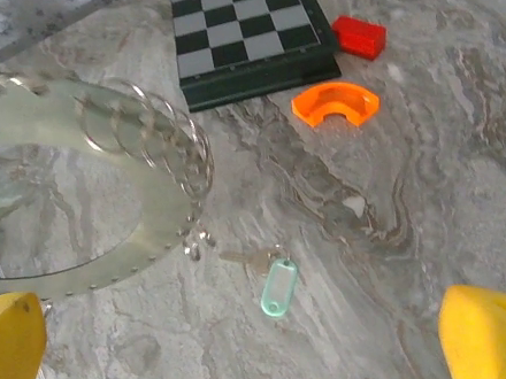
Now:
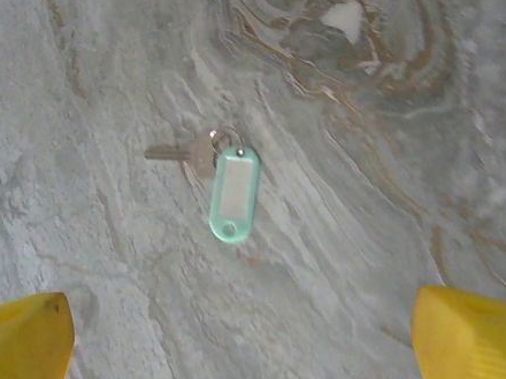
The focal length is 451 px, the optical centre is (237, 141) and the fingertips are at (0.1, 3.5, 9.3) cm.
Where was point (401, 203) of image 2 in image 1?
[381, 305]
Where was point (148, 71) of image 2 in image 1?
[231, 208]
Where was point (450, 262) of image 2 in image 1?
[407, 341]
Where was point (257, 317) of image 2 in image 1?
[283, 367]
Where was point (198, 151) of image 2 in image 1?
[257, 259]
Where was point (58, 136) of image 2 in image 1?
[154, 235]
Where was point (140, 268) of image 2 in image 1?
[201, 328]
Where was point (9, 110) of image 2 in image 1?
[119, 213]
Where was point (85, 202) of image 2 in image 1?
[166, 280]
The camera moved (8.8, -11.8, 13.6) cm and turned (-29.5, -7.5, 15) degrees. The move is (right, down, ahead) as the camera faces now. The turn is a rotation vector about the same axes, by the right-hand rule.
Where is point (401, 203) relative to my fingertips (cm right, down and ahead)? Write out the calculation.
Same point in image 1: (381, 305)
Lens distortion: small
Without the rotation = (381, 305) rotated by (29.5, 7.5, -15) degrees = (453, 18)
Parallax in y = 18 - 203 = -185 px
Pixels from centre = 18 - 141 = -123 px
Depth = (focal length * move down - pixels from centre * move ahead) / parallax = (451 * (-11.8) - (-123) * 13.6) / (-185) = (-5321.8 - (-1672.8)) / (-185) = -3649 / (-185) = 19.7 cm
Right of the camera = (x - centre x) * depth / focal length = (401 - 237) * 19.7 / 451 = 7.2 cm
Down from the camera = (y - centre y) * depth / focal length = (203 - 141) * 19.7 / 451 = 2.7 cm
Offset = (right, down, depth) - fingertips = (7.2, 2.7, 19.7) - (0.1, 3.5, 9.3) = (7.1, -0.8, 10.4) cm
Would the fingertips close on that exact spot? no
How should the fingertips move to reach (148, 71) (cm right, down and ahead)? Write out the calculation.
Same point in image 1: (231, 208)
Lens distortion: small
Without the rotation = (231, 208) rotated by (29.5, 7.5, -15) degrees = (279, -40)
Parallax in x = 279 - 148 = 131 px
Pixels from centre = 279 - 237 = 42 px
Depth = (focal length * move right - pixels from centre * move ahead) / parallax = (451 * 8.8 - 42 * 13.6) / 131 = (3968.8 - 571.2) / 131 = 3397.6 / 131 = 25.9 cm
Right of the camera = (x - centre x) * depth / focal length = (148 - 237) * 25.9 / 451 = -5.1 cm
Down from the camera = (y - centre y) * depth / focal length = (71 - 141) * 25.9 / 451 = -4.0 cm
Offset = (right, down, depth) - fingertips = (-5.1, -4.0, 25.9) - (0.1, 3.5, 9.3) = (-5.2, -7.5, 16.6) cm
Would the fingertips close on that exact spot? no
